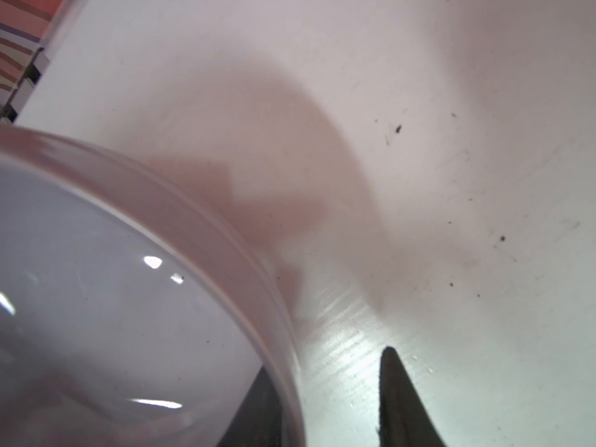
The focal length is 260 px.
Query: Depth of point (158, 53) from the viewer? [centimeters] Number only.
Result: 11.7
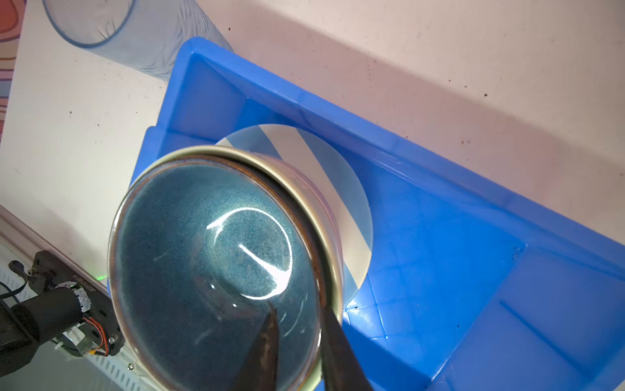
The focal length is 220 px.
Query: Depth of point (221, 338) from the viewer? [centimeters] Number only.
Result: 16.2
